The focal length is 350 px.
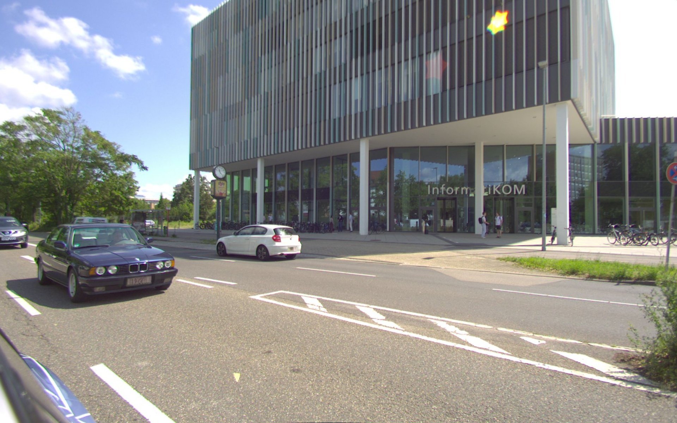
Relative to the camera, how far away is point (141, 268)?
7.08m

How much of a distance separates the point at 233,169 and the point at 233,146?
482 cm

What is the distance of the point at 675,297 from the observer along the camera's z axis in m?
7.29

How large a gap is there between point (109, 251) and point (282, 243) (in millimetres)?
6559

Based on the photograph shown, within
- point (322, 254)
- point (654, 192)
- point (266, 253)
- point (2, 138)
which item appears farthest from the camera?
point (2, 138)

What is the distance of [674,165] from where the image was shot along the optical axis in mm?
9591

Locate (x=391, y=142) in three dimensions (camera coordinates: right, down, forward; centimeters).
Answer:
(514, -578, 3092)

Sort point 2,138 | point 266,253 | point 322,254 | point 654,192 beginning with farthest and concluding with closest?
1. point 2,138
2. point 654,192
3. point 322,254
4. point 266,253

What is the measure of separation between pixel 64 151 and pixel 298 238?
49.6 m

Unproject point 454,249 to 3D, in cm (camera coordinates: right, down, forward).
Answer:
(622, 193, 1809)

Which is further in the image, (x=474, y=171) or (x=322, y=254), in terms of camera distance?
(x=474, y=171)

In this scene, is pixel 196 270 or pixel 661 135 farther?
pixel 661 135

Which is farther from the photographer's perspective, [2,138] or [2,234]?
[2,138]

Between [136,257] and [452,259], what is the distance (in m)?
11.3

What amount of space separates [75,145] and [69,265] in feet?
191

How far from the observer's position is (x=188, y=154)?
48.9m

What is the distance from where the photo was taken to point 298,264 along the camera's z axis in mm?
12945

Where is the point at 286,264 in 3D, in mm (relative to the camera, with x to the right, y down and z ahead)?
(-1716, 1914, 12782)

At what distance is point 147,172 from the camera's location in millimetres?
51543

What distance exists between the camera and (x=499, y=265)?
12275mm

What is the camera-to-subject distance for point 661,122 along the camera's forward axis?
3018cm

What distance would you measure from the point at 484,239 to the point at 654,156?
1924 centimetres

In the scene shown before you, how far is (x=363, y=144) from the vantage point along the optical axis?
1177 inches
